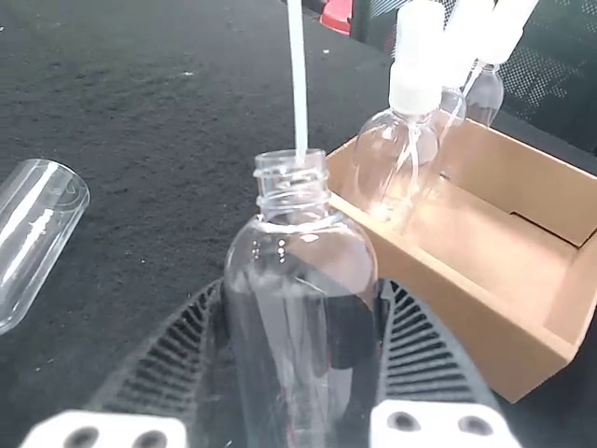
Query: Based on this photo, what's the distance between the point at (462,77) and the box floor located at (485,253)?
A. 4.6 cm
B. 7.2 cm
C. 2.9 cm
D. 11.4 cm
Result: D
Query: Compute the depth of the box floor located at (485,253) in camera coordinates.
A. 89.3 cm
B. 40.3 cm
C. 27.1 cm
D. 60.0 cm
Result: C
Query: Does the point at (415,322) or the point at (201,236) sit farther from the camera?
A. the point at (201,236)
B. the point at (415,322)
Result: A
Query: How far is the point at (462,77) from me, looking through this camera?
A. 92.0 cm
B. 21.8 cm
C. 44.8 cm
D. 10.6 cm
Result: B
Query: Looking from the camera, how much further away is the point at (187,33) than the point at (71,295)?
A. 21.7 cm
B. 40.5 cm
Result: A
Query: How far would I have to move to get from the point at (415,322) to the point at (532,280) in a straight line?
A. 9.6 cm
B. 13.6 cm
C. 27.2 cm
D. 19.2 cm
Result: D
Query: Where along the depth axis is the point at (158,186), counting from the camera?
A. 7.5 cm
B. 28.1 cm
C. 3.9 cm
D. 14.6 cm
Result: B
